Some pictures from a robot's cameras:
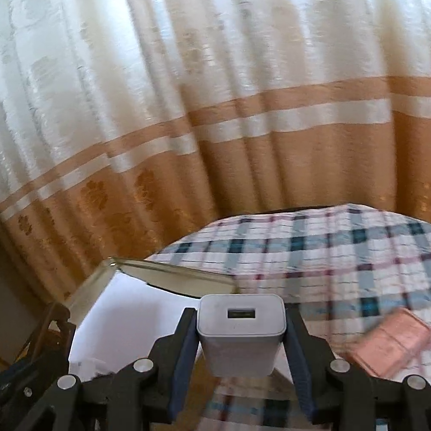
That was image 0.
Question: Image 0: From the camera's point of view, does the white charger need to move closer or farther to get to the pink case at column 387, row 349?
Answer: Farther

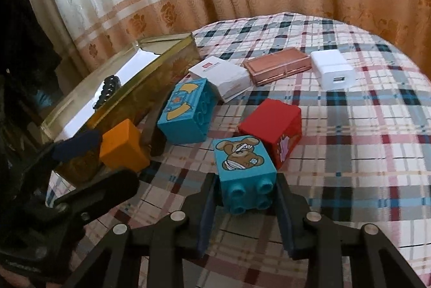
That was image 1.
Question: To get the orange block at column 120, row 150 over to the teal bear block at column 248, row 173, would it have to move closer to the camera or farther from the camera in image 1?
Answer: Closer

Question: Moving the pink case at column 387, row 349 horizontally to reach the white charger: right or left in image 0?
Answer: Left

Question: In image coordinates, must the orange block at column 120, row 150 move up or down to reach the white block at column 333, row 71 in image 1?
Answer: Up

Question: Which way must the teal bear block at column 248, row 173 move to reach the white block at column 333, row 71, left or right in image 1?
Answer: Right

